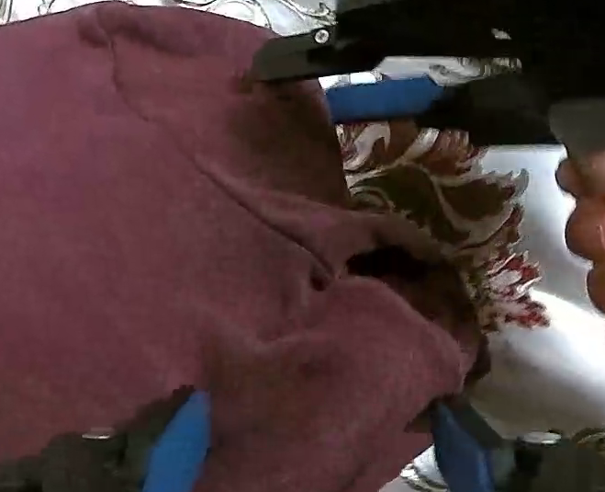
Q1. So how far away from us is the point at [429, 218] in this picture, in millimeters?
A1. approx. 315 mm

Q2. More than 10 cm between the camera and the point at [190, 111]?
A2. yes

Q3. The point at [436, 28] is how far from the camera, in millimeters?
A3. approx. 192 mm

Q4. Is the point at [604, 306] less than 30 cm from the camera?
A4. yes

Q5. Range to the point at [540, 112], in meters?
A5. approx. 0.220 m

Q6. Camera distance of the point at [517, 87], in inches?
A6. approx. 8.9 in

